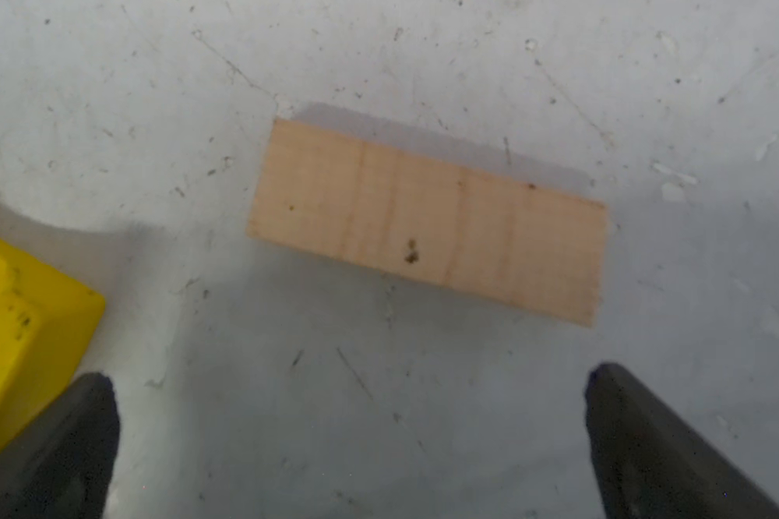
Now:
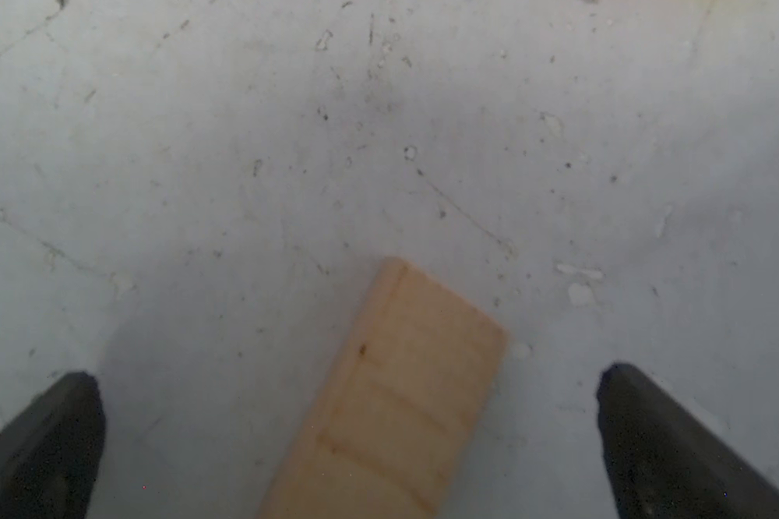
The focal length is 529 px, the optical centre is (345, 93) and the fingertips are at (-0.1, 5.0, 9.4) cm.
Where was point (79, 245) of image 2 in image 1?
[253, 68]
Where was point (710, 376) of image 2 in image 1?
out of view
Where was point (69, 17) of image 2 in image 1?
out of view
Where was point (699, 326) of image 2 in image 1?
out of view
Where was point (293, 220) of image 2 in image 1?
[422, 81]
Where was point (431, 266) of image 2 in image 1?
[537, 140]
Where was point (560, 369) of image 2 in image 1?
[644, 251]
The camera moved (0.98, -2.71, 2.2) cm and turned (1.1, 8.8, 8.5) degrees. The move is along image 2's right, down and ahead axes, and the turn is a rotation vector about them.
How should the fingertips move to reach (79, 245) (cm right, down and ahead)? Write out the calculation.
Same point in image 1: (253, 68)
Lens distortion: small
Corrected for the turn = (253, 68) rotated by (-1.1, -8.8, -8.5) degrees = (165, 98)
Disparity in y = 98 - 245 = -147 px
Pixels from centre = 98 - 93 = 5 px
Depth = (focal length · move down - pixels from centre · move ahead) / disparity = (529 · (-2.71) - 5 · 2.2) / (-147) = (-1433.59 - 11) / (-147) = -1444.59 / (-147) = 9.8 cm
Right of the camera = (x - centre x) · depth / focal length = (79 - 345) · 9.8 / 529 = -4.9 cm
Down from the camera = (y - centre y) · depth / focal length = (245 - 93) · 9.8 / 529 = 2.8 cm
Offset = (right, down, depth) - fingertips = (-4.9, 2.8, 9.8) - (-0.1, 5.0, 9.4) = (-4.8, -2.2, 0.4) cm
Would the fingertips close on that exact spot? no
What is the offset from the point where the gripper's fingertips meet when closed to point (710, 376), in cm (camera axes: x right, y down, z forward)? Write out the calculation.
Same point in image 1: out of view, so can't triangulate
Depth by eye ≈ 11.8 cm
Right of the camera ≈ 8.2 cm
Down from the camera ≈ 5.9 cm
Offset = (right, down, depth) - fingertips = (8.2, 5.9, 11.8) - (-0.1, 5.0, 9.4) = (8.3, 0.9, 2.4) cm
Would the fingertips close on that exact spot? no
